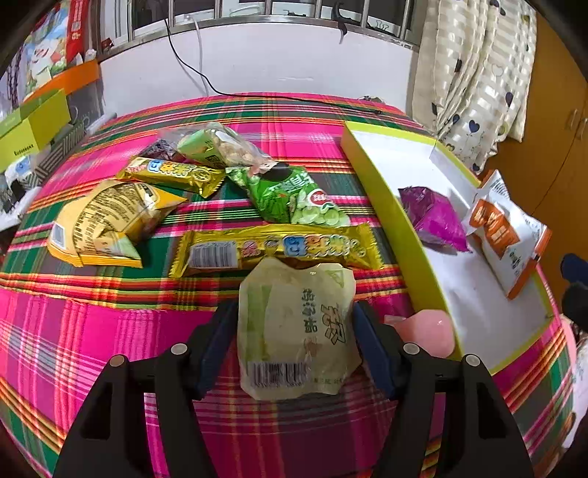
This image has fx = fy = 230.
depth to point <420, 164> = 25.4 centimetres
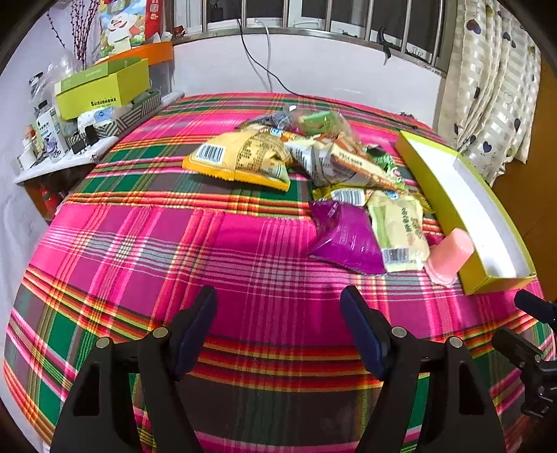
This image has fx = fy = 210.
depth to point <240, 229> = 17.6 centimetres
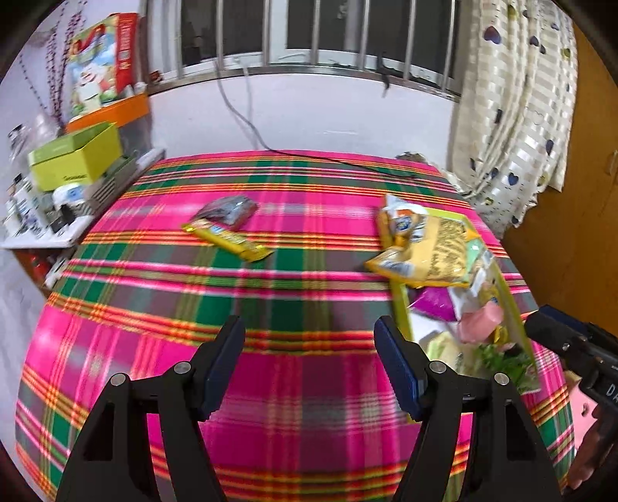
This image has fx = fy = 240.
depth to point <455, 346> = 17.6 centimetres
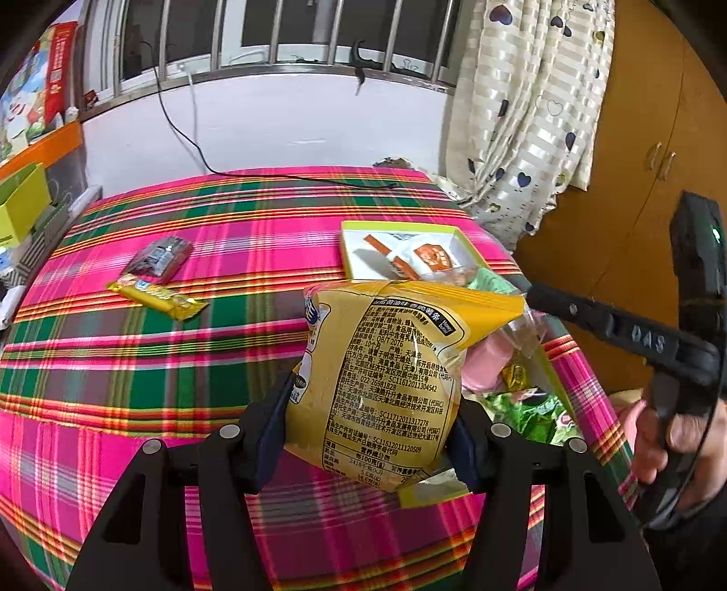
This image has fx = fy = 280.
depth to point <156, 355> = 19.1 centimetres
